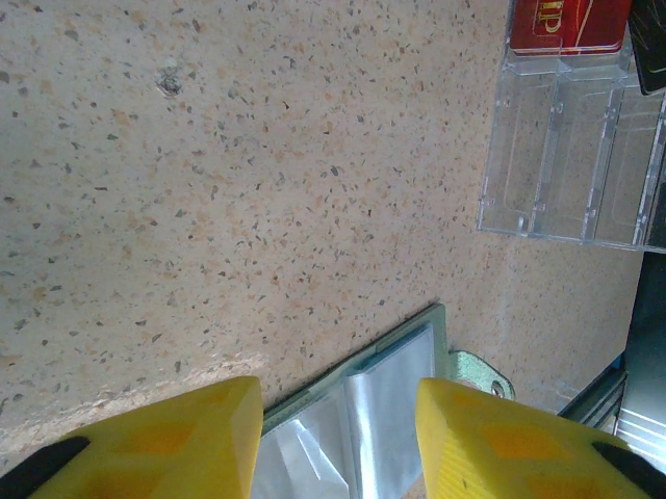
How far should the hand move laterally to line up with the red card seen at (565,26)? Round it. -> 0.13m right
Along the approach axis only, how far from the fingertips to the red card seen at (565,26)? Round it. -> 0.19m
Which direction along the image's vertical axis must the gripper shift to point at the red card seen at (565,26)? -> up
